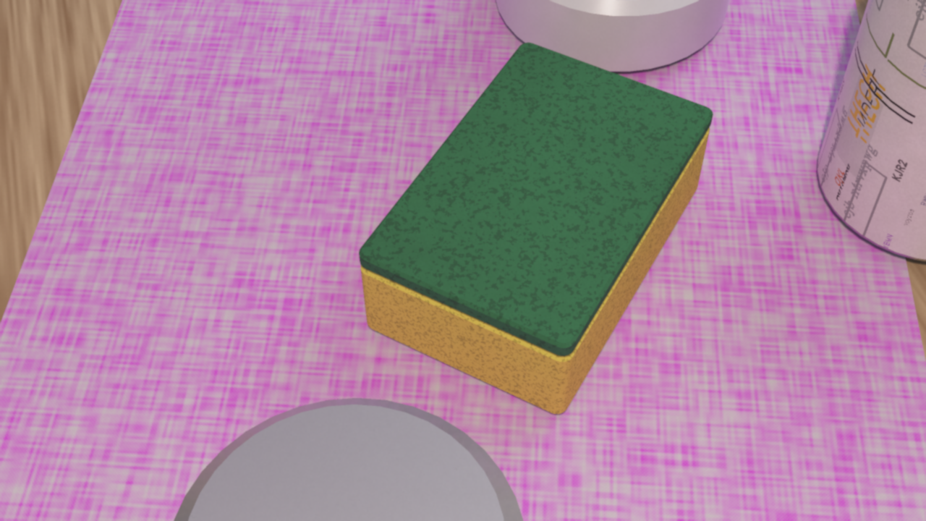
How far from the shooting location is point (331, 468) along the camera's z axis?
0.23 meters

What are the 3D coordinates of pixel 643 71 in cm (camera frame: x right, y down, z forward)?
(7.0, -7.3, 47.3)

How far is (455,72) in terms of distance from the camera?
0.47m

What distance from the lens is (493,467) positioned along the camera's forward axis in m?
0.23

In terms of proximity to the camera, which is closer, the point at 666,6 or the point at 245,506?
the point at 245,506

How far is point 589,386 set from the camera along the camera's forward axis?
38.3 centimetres

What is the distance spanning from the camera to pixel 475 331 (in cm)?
36.4

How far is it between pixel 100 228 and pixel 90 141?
0.04m

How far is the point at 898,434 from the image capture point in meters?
0.37

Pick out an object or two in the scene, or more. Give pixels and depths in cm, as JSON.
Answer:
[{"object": "sponge", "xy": [535, 224], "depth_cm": 37.4}]

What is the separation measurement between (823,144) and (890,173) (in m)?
0.04

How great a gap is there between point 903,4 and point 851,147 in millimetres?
60

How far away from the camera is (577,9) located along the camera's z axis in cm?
44.8

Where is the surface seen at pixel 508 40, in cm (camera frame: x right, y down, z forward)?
(1.8, -8.7, 48.4)

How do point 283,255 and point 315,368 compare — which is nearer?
point 315,368

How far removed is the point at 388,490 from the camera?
0.23 metres

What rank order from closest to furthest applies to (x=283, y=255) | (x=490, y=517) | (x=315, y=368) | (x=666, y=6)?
(x=490, y=517) < (x=315, y=368) < (x=283, y=255) < (x=666, y=6)

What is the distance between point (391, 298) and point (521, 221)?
0.152 ft
